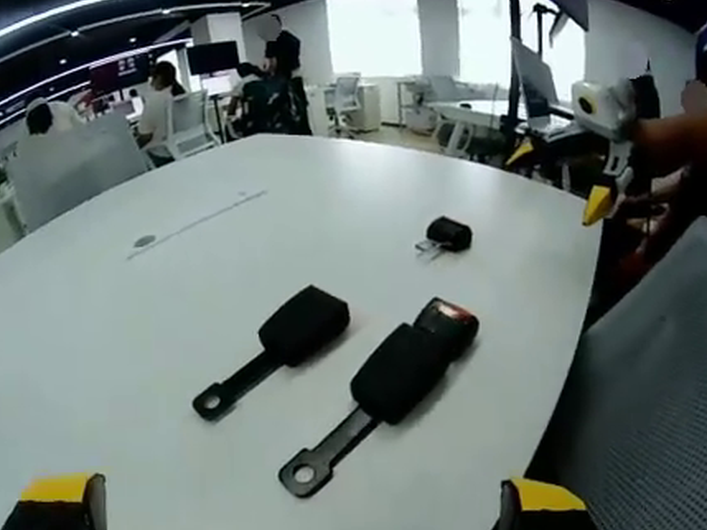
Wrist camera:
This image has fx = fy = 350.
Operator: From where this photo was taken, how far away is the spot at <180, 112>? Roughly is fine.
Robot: 1.93 m.
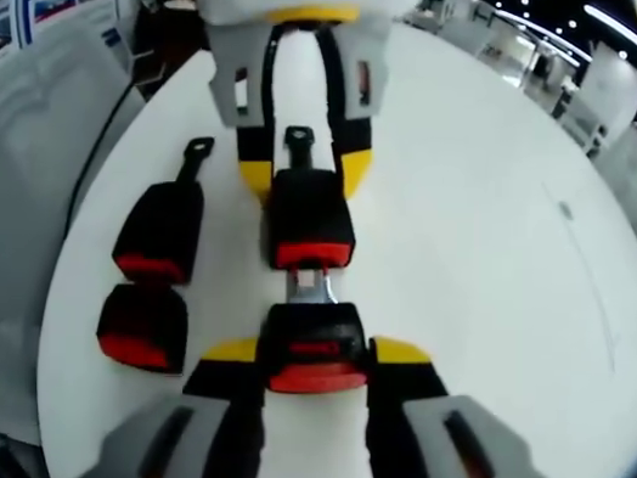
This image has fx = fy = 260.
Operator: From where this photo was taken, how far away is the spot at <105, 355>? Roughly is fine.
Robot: 0.11 m.
